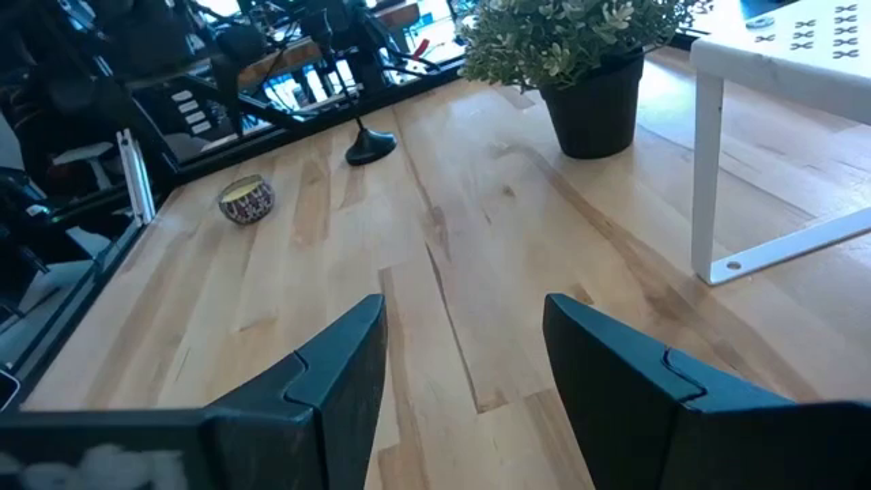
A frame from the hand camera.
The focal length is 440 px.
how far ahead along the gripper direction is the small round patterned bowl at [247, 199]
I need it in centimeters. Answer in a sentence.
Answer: Only counting the approach direction, the small round patterned bowl at [247, 199] is forward of the fingertip plane by 38.5 cm.
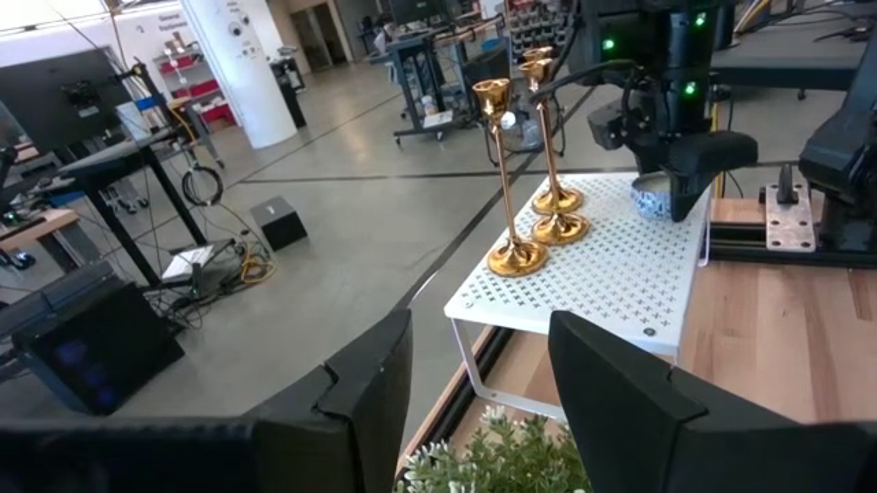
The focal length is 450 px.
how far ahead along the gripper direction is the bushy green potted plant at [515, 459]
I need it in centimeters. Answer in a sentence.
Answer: Only counting the approach direction, the bushy green potted plant at [515, 459] is forward of the fingertip plane by 11.8 cm.
